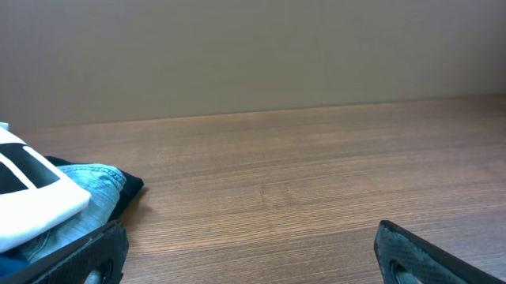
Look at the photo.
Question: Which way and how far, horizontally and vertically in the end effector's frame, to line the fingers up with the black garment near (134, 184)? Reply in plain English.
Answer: It's 16.4 cm to the left and 13.5 cm down.

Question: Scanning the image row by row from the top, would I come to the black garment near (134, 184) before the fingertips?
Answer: Yes.

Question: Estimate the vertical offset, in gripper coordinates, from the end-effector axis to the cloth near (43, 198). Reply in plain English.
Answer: For the arm to point straight at the cloth near (43, 198), its up/down shift in the tool frame is 7.8 cm down.

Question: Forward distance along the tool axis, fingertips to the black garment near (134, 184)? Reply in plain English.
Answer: 22.0 cm from the fingertips.

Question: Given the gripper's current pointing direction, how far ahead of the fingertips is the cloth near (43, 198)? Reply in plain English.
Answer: I'd say 11.8 cm.

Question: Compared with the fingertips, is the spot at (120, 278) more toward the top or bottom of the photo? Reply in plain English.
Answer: The spot at (120, 278) is closer to the bottom edge than the fingertips.

